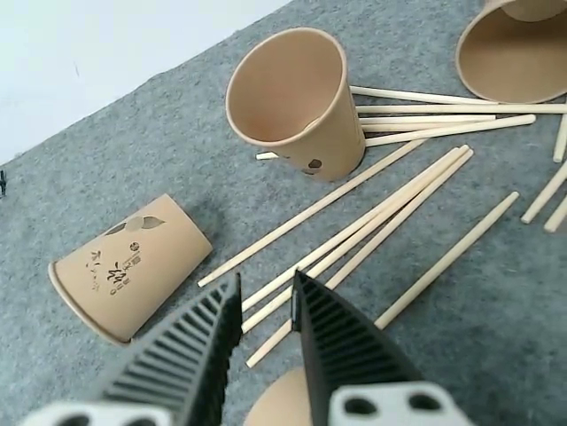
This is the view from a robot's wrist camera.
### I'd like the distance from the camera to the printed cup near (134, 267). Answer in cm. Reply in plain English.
Measured from the camera, the printed cup near (134, 267) is 23.6 centimetres away.

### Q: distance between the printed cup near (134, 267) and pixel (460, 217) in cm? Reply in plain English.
The Euclidean distance from the printed cup near (134, 267) to pixel (460, 217) measures 19.1 centimetres.

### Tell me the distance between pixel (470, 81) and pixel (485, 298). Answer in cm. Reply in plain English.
The distance of pixel (470, 81) from pixel (485, 298) is about 14.0 centimetres.

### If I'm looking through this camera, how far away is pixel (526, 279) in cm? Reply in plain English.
The depth at pixel (526, 279) is 21.1 centimetres.

